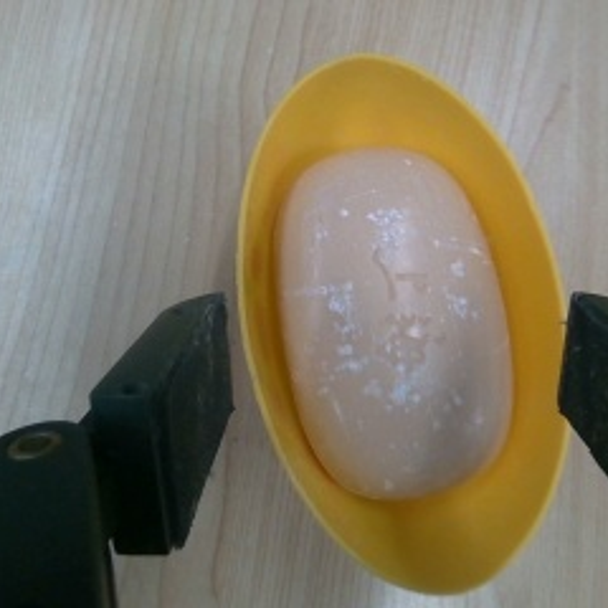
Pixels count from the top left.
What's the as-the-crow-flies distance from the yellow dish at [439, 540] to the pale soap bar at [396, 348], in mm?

Looks like 47mm.

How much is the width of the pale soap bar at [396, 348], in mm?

Around 56mm across.

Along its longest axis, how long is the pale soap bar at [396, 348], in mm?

It's about 85mm long.

